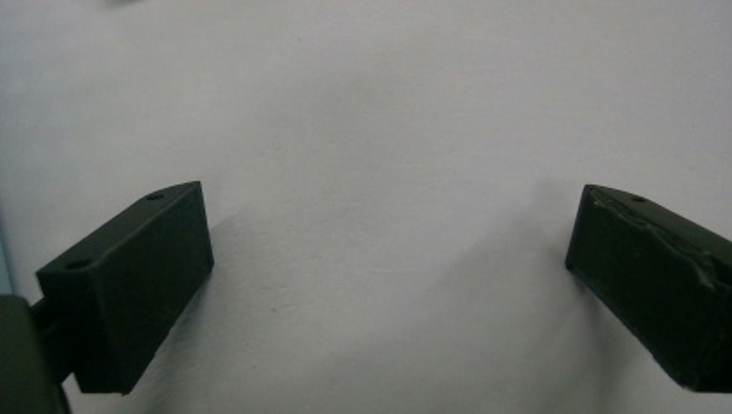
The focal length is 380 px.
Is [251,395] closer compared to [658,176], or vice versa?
[251,395]

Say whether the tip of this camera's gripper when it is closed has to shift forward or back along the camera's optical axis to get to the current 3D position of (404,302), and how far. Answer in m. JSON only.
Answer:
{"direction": "back", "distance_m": 0.019}

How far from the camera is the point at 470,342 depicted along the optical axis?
90mm

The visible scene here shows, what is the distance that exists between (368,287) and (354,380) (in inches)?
0.86

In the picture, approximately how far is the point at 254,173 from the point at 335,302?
4.4cm

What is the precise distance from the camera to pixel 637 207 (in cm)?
7.2

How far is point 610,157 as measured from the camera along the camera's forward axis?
0.374ft

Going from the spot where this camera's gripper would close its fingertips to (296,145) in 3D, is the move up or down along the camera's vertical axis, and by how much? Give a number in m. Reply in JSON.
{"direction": "up", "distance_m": 0.025}

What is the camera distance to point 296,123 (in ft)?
0.376

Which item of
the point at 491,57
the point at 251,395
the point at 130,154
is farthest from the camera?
the point at 491,57

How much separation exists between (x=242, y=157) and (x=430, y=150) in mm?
56

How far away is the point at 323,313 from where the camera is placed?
0.299 ft

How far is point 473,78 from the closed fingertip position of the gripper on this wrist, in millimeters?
57

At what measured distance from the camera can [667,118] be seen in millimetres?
121

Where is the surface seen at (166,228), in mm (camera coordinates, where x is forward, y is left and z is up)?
(71, 38, -4)

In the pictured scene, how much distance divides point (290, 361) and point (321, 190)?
1.77 inches

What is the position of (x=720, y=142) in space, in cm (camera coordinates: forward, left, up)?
(11.8, -11.3, 2.0)

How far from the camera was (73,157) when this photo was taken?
0.351 feet

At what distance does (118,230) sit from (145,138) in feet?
0.187

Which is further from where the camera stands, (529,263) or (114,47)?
(114,47)

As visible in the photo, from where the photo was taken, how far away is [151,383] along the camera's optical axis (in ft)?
0.273

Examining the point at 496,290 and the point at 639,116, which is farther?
the point at 639,116

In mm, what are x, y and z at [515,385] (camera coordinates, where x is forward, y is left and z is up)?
(86, -35, -42)

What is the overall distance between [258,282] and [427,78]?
8.4 centimetres

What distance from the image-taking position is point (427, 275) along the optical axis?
96mm

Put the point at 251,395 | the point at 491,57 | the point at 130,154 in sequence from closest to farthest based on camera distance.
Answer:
the point at 251,395, the point at 130,154, the point at 491,57

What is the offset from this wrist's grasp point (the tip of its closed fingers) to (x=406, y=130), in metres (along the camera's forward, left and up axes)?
(0.003, -0.002, 0.030)
